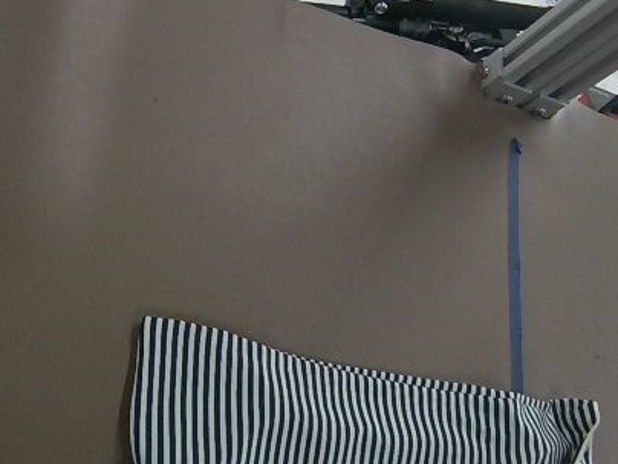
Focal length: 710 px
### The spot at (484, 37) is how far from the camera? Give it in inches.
The spot at (484, 37) sits about 27.5 in away.

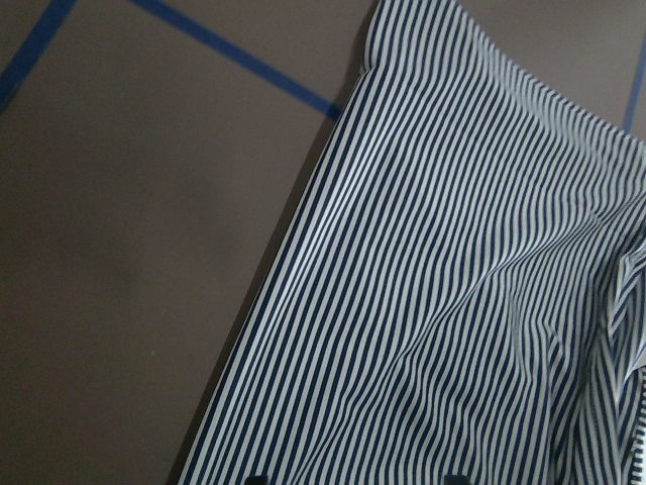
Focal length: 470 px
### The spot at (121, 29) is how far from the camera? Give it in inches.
The spot at (121, 29) sits about 10.2 in away.

